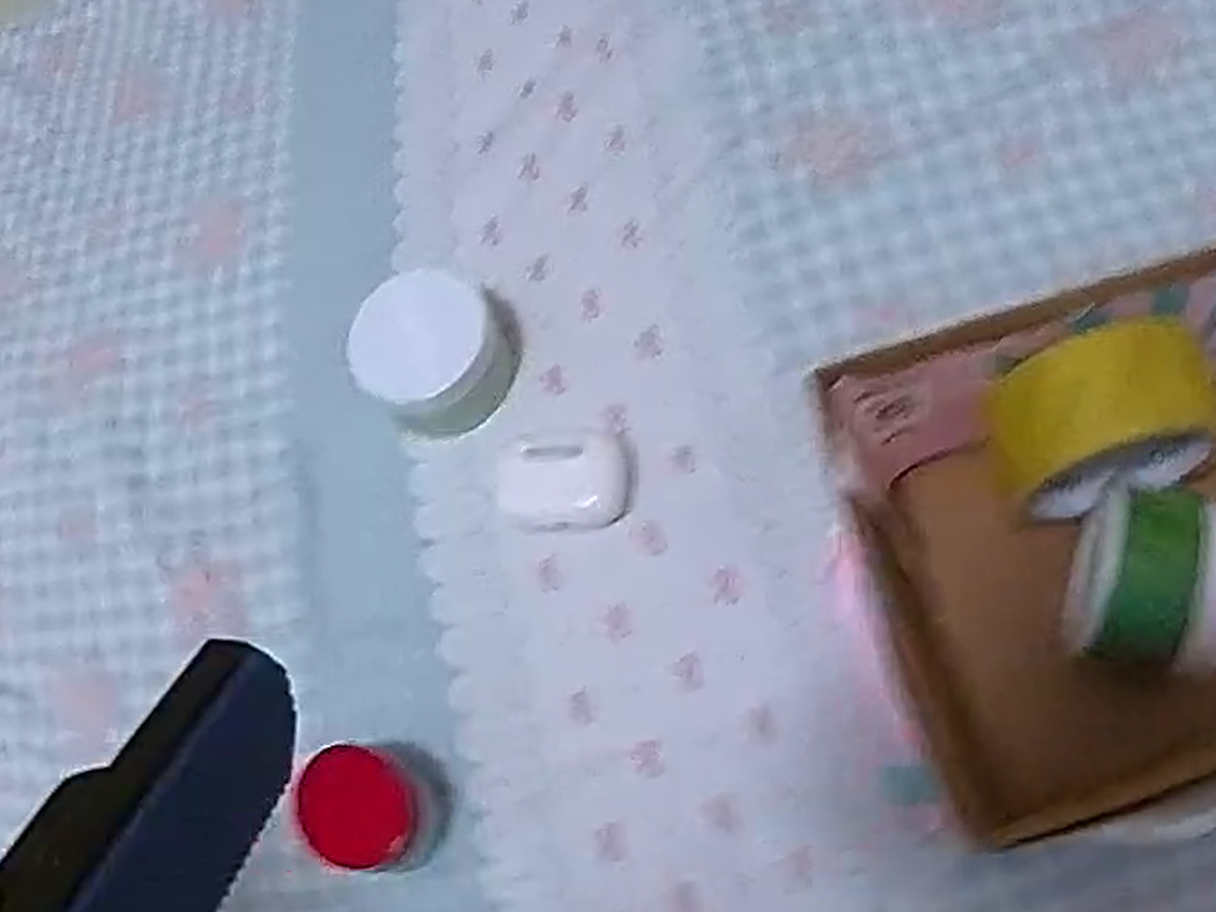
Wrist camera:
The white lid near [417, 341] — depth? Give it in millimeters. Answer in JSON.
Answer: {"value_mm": 475}
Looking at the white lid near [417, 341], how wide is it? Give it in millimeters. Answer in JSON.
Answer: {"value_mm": 68}
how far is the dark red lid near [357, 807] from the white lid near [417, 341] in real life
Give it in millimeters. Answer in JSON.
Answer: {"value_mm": 203}
